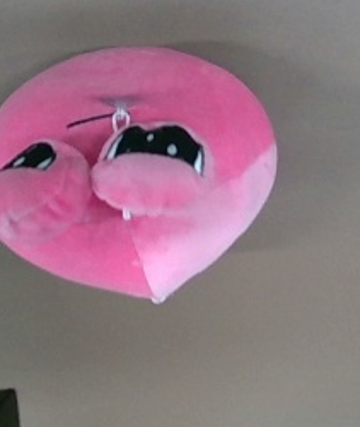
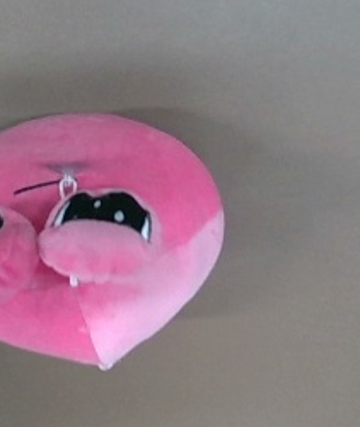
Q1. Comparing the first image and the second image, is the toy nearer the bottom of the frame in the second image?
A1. yes

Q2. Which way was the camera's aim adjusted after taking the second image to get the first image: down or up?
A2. down

